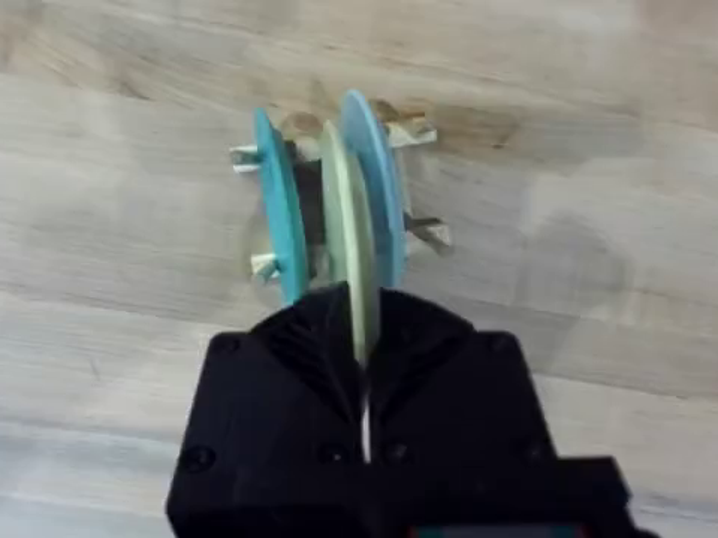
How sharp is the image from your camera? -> Soft and slightly blurry.
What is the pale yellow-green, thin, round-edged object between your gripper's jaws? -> It is a plate seen edge-on.
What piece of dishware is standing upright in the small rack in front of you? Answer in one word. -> Plates
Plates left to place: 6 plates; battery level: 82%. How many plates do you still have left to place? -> I have 6 plates left to place.
For this image, determine the depth of the light blue plate located at (377, 178). (Unit: inches) -> 9.2 inches.
